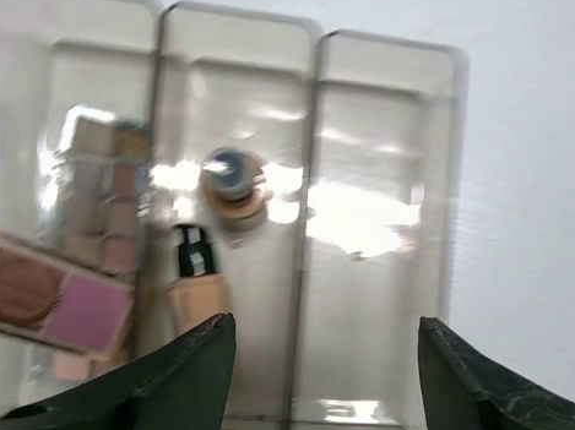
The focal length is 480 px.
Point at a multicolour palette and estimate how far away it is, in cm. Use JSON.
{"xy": [20, 290], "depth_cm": 22.8}
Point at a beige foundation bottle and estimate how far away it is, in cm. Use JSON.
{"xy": [199, 297], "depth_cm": 26.6}
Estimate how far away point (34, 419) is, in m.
0.069
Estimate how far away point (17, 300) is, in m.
0.228
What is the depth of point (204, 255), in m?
0.273
